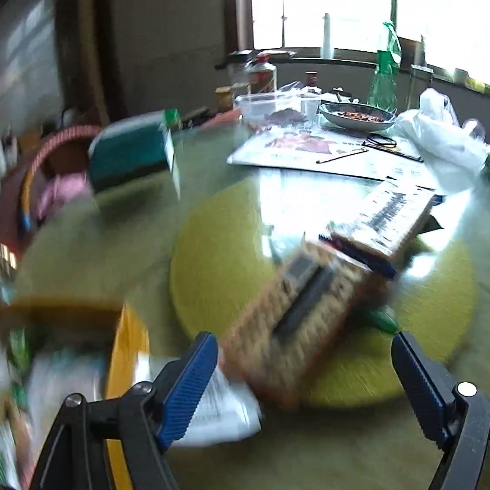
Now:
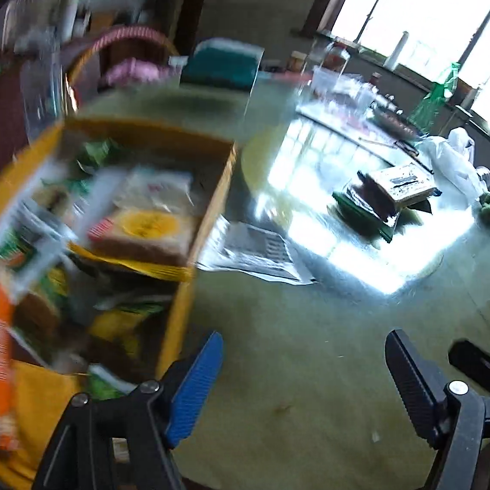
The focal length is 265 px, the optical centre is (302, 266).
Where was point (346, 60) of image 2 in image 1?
[273, 71]
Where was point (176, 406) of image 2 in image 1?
on the gripper
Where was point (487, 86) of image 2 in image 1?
[429, 33]
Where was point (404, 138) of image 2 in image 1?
[372, 130]
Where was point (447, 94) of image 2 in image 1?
[396, 58]
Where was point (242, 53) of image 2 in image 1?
[140, 129]
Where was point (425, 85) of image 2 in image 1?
[369, 60]
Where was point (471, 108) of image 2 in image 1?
[425, 62]
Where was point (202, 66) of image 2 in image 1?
[104, 164]
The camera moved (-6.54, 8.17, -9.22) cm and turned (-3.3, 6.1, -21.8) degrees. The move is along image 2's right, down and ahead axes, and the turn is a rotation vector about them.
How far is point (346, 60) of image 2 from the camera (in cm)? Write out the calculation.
Match in image 1: (273, 71)
Lens distortion: too large to triangulate
Estimated depth ≈ 64.7 cm
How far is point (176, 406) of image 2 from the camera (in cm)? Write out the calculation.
Match in image 1: it moves with the camera, so can't triangulate
Estimated depth ≈ 6.6 cm
